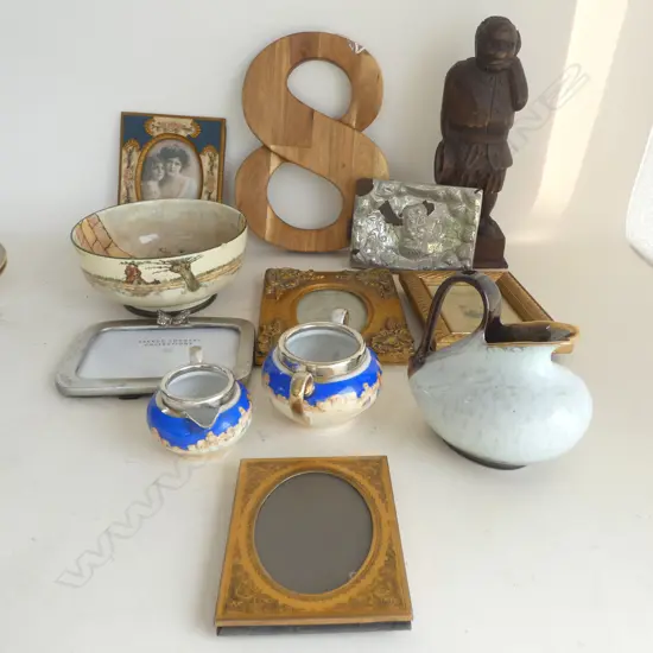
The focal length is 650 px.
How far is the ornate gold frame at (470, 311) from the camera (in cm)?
78.2
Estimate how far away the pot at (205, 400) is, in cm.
57.5
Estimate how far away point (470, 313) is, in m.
0.774
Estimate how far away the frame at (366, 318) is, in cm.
77.2
